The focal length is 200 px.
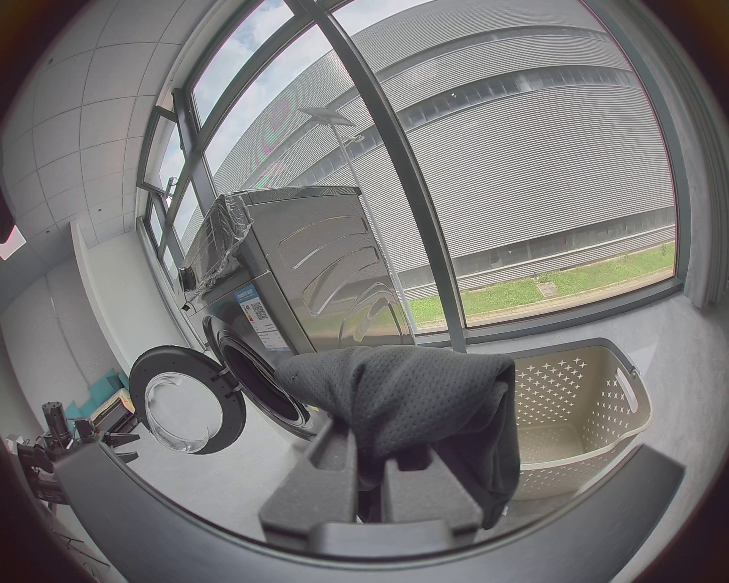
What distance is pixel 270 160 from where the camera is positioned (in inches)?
39.73

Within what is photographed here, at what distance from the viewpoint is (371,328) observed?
1.434ft

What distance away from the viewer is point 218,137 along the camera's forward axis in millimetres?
1090

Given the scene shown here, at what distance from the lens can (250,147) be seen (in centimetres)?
102.3

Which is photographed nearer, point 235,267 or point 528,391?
point 235,267

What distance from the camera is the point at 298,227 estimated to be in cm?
31.4

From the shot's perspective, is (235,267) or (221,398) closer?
(235,267)

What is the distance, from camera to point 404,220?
0.846m

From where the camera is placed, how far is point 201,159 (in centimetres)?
120.6

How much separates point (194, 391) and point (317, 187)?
2.376 feet

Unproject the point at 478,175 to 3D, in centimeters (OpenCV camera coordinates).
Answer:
(48.1, -48.6, 67.7)

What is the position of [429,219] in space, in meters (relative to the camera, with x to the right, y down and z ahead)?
(0.249, -0.273, 0.703)

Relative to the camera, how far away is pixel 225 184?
4.135 feet

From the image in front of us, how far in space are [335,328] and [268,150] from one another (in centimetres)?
125.6

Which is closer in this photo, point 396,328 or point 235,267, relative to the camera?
point 235,267

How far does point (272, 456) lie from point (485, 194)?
1521mm

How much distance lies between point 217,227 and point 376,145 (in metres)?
0.797

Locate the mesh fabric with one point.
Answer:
(409, 394)
